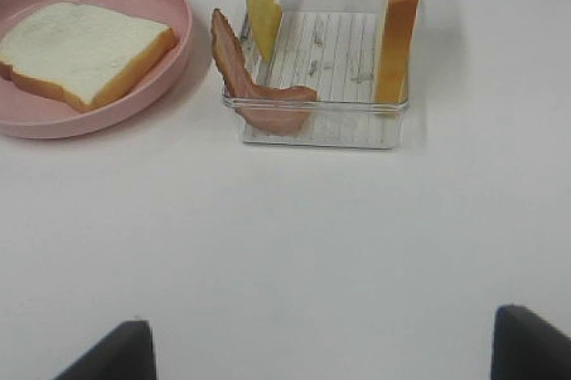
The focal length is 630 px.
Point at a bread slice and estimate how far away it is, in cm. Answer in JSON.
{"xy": [74, 53], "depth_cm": 51.7}
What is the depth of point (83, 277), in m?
0.411
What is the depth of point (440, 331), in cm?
37.5
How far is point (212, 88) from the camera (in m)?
0.524
